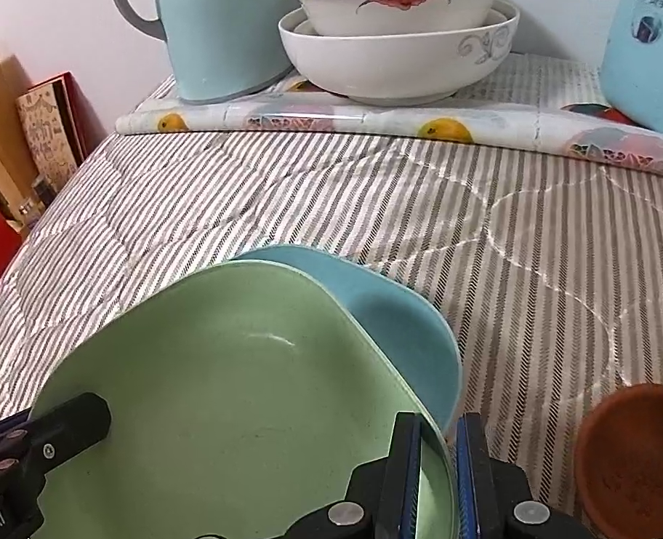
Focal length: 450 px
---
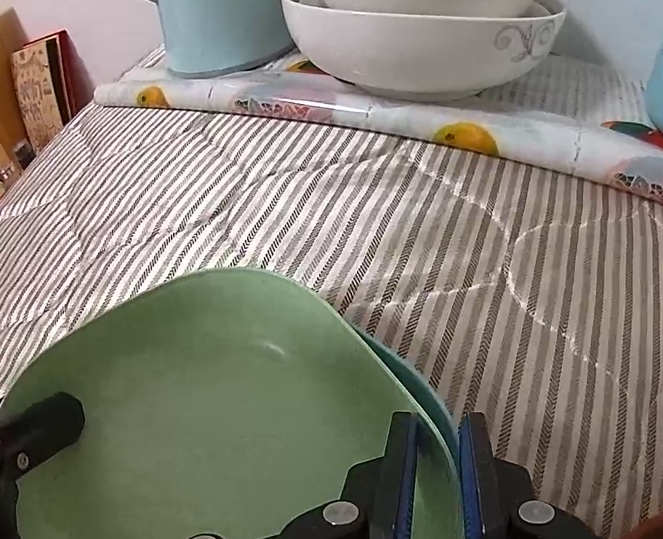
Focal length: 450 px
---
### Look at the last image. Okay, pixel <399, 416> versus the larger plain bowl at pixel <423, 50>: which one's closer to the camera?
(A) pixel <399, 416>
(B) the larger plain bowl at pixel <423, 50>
A

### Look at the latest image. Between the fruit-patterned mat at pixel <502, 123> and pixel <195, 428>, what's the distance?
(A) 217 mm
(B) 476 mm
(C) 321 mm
A

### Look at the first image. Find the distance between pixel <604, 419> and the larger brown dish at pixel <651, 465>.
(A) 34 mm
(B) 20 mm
A

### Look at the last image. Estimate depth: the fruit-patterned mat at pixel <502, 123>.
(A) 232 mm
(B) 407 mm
A

